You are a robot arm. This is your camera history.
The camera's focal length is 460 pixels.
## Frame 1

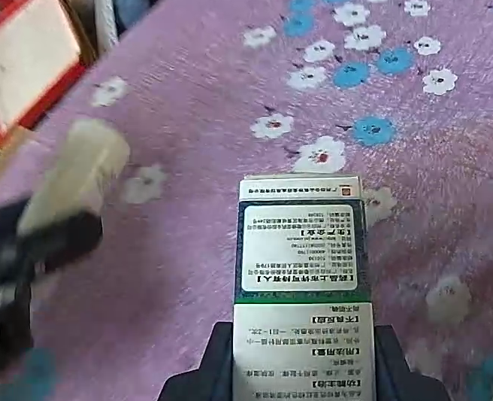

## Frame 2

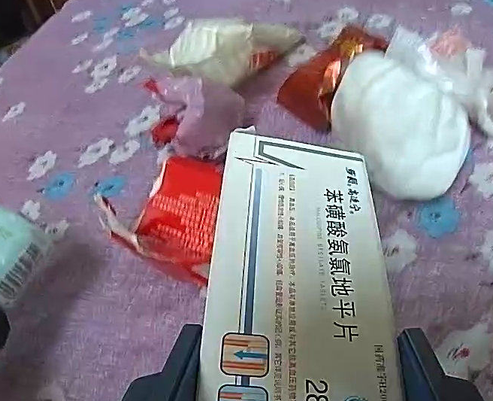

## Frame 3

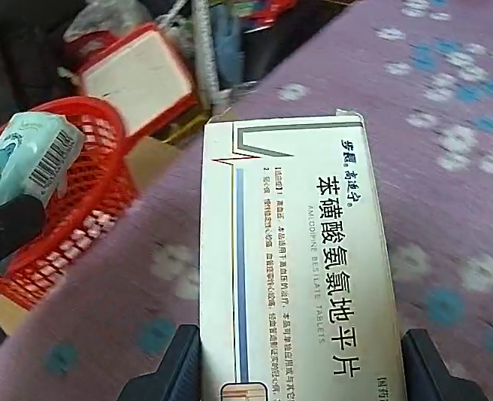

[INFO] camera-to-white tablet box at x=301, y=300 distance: 111 mm
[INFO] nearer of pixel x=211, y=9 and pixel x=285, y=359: Pixel x=285, y=359
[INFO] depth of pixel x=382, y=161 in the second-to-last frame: 178 mm
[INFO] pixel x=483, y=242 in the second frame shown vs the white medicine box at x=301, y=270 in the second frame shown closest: The white medicine box at x=301, y=270 in the second frame shown
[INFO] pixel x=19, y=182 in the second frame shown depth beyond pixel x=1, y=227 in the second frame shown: 120 mm
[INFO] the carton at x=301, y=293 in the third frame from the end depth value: 110 mm
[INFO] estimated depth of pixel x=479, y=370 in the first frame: 147 mm
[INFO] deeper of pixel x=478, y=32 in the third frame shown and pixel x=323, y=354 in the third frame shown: Pixel x=478, y=32 in the third frame shown
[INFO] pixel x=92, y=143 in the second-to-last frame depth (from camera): 298 mm
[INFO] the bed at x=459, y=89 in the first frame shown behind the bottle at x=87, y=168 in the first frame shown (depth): 40 mm
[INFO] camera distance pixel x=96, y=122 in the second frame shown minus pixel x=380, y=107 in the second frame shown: 136 mm
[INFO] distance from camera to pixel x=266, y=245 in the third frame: 119 mm
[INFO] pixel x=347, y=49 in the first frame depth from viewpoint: 256 mm
